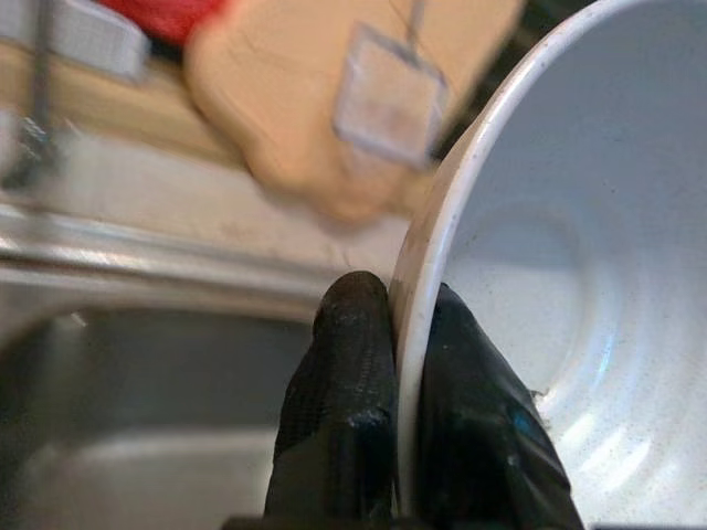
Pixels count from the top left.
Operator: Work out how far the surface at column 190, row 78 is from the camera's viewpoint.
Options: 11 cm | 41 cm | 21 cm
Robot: 41 cm
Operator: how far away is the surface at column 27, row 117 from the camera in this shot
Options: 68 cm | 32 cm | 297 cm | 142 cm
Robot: 32 cm
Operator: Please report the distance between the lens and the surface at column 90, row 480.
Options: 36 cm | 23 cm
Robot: 36 cm
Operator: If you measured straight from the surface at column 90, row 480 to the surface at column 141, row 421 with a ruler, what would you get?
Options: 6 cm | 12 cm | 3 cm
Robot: 6 cm
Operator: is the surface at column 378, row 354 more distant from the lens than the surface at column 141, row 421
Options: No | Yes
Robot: No
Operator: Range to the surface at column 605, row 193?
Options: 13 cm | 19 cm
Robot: 13 cm
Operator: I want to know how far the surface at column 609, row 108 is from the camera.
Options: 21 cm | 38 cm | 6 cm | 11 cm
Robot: 11 cm
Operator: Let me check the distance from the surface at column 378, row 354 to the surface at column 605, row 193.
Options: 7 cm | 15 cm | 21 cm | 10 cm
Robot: 10 cm
